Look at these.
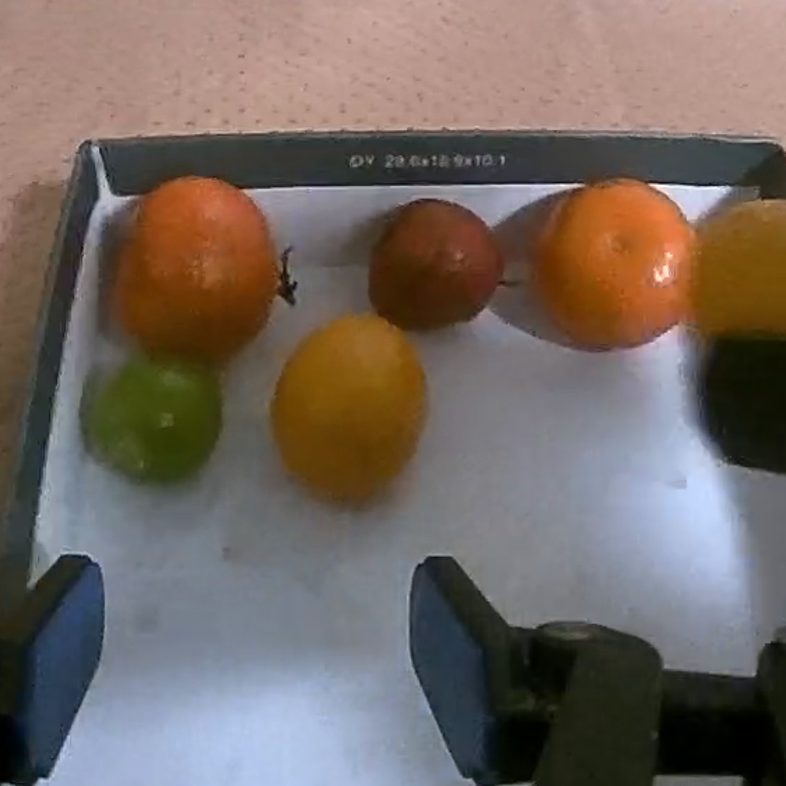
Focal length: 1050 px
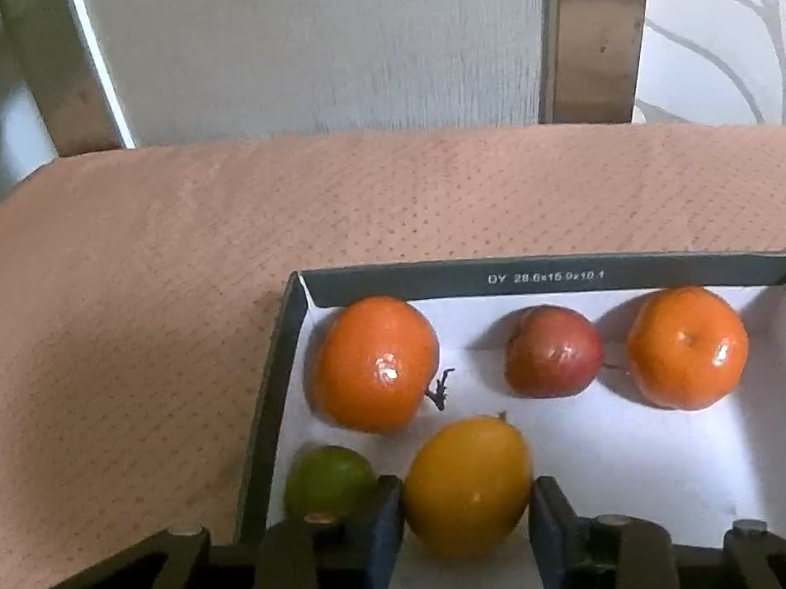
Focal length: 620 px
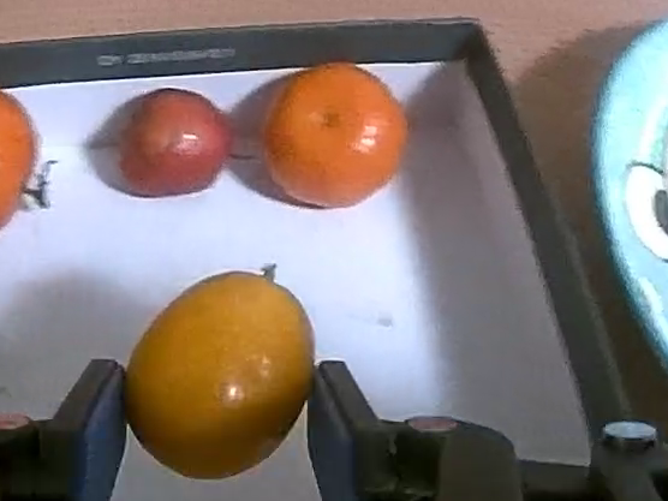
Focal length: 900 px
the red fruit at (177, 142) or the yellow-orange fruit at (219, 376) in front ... the yellow-orange fruit
